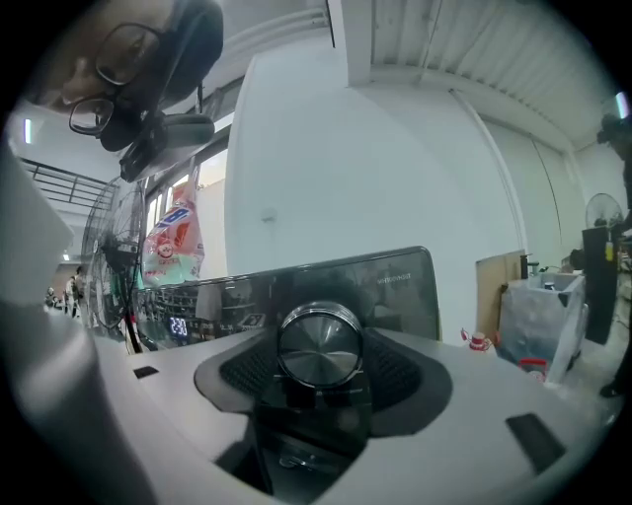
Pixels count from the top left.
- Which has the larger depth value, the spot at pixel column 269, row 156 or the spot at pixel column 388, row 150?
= spot at pixel column 269, row 156
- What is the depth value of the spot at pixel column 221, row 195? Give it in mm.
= 1552
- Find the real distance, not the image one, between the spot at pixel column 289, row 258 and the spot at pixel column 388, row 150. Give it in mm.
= 1062
